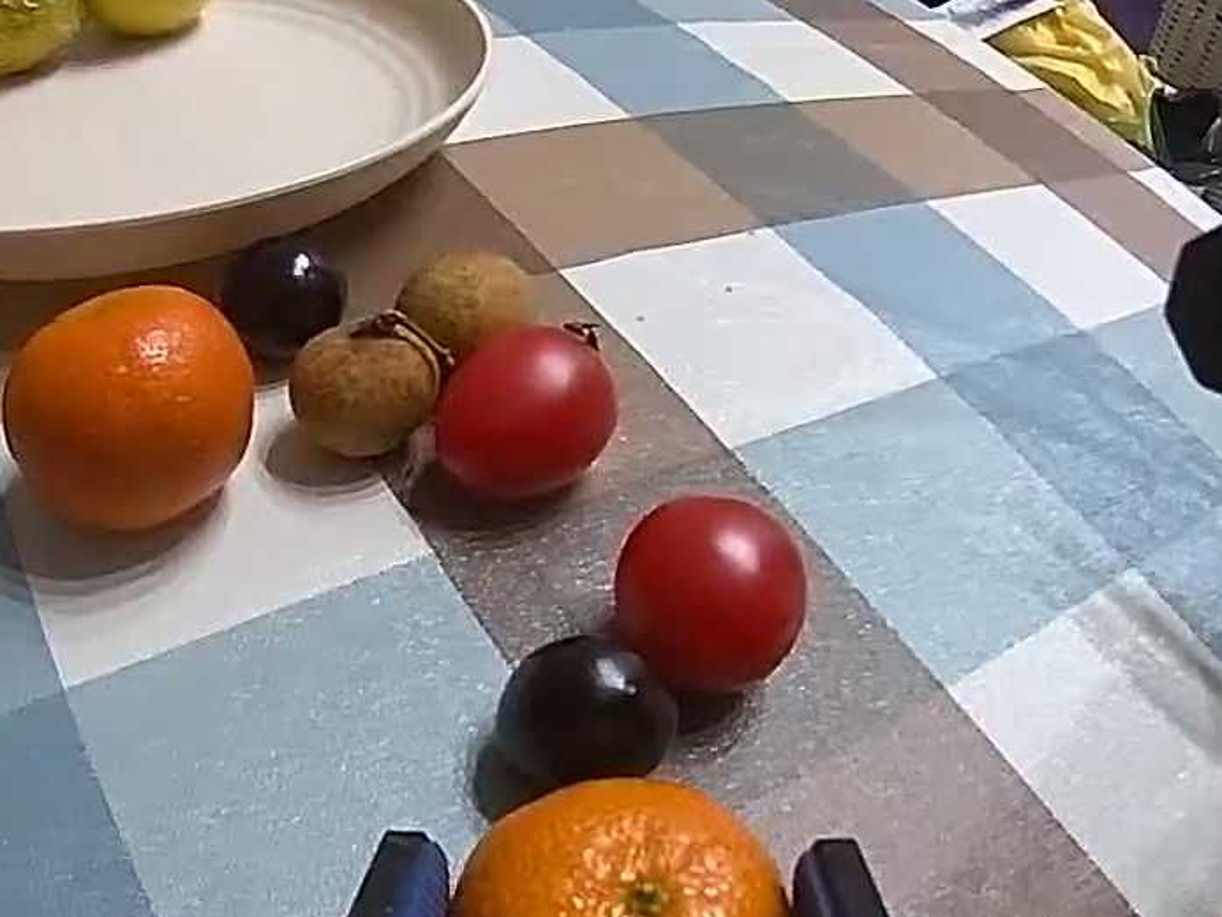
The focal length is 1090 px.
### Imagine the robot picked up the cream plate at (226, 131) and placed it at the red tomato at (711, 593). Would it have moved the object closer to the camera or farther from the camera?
closer

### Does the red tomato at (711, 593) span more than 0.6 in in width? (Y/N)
Y

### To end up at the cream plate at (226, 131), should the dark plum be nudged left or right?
left

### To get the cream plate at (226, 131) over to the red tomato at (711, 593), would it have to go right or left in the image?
right

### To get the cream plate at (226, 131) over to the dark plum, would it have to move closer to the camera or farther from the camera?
closer

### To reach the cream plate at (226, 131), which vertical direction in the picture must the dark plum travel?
up

